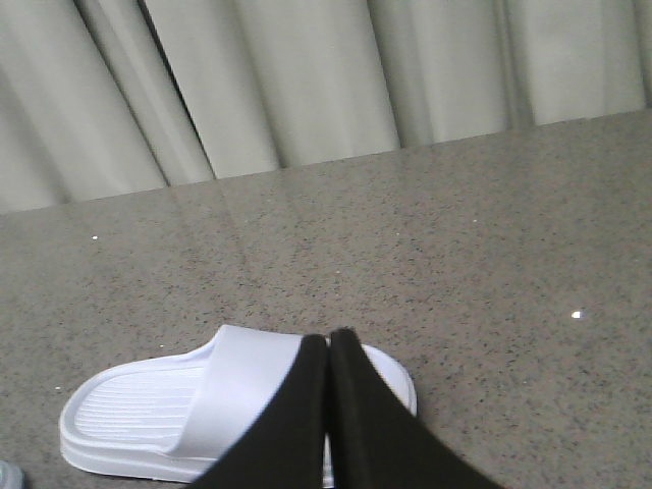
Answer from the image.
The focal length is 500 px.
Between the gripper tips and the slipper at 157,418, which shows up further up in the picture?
the gripper tips
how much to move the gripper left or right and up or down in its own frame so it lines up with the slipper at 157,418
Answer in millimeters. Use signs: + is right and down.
(-111, 157)
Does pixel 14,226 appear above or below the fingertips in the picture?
above
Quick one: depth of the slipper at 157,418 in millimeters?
329
